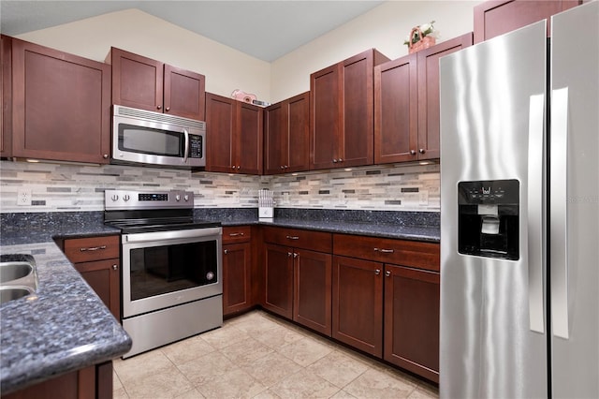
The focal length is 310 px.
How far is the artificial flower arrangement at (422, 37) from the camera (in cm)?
224.2
